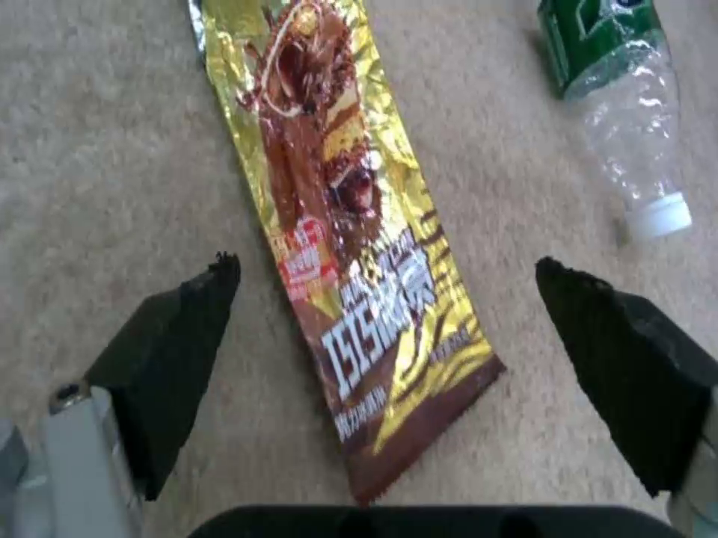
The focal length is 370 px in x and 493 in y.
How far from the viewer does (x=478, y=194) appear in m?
0.198

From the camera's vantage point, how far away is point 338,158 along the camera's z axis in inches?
5.89

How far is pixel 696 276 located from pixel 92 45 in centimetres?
40.9

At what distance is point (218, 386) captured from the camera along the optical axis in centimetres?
11.6

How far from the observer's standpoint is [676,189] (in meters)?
0.240

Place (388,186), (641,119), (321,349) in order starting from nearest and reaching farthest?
(321,349) → (388,186) → (641,119)

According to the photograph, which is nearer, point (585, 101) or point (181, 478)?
point (181, 478)

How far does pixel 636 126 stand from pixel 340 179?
0.242 metres

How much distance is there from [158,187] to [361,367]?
0.084m

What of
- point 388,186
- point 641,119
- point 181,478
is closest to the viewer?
point 181,478

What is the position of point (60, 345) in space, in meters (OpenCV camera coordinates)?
(-0.084, 0.016, 0.101)

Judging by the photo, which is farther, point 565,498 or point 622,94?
point 622,94

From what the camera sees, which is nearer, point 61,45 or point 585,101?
point 61,45

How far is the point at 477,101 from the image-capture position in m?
0.221

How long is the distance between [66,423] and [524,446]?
0.550ft

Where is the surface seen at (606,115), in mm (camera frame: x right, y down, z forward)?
(181, -86, 268)

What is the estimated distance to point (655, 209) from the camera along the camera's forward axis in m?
0.238

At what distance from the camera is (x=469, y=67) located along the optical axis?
0.227m

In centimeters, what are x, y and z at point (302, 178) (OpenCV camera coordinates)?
(-2.3, -2.7, 14.3)

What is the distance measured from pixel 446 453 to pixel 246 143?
0.395ft

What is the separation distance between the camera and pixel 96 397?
6.7cm

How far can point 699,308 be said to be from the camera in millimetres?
284

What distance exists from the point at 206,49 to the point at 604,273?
0.247 meters
